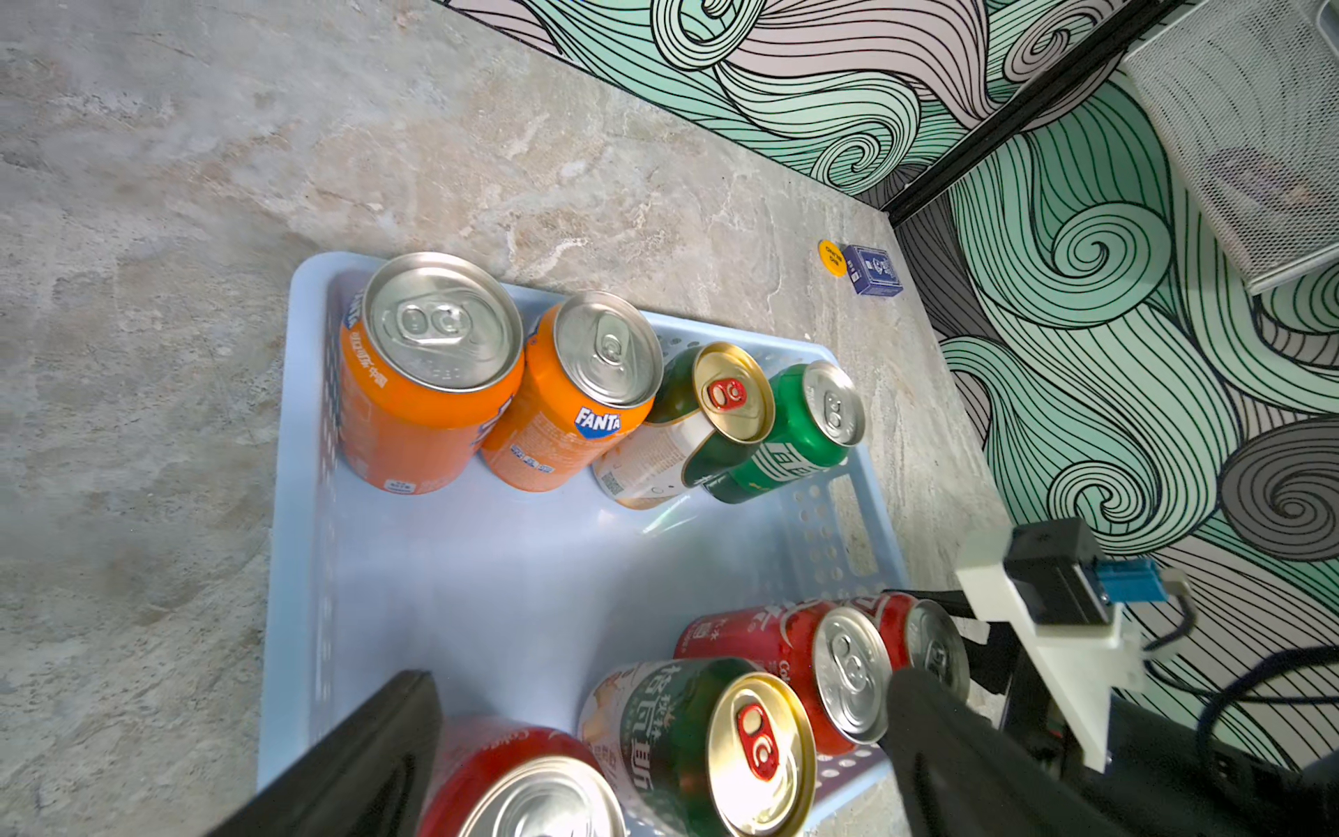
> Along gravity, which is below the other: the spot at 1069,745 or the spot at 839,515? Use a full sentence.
Of the spot at 1069,745 and the spot at 839,515, the spot at 839,515 is lower.
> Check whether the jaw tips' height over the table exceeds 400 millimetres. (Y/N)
N
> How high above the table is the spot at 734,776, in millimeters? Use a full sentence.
Measured up from the table, the spot at 734,776 is at 116 millimetres.
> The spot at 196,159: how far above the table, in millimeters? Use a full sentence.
Measured up from the table, the spot at 196,159 is at 0 millimetres.
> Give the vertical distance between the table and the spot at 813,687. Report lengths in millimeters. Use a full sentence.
Relative to the table, the height of the spot at 813,687 is 113 millimetres.
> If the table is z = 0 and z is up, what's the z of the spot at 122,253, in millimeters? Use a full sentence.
Relative to the table, the height of the spot at 122,253 is 0 millimetres.
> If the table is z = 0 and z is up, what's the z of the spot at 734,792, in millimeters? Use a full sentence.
The spot at 734,792 is 116 millimetres above the table.
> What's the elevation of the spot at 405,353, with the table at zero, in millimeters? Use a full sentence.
Measured up from the table, the spot at 405,353 is at 113 millimetres.
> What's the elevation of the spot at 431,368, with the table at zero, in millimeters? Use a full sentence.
Measured up from the table, the spot at 431,368 is at 113 millimetres.
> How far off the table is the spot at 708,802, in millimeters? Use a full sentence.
The spot at 708,802 is 113 millimetres above the table.
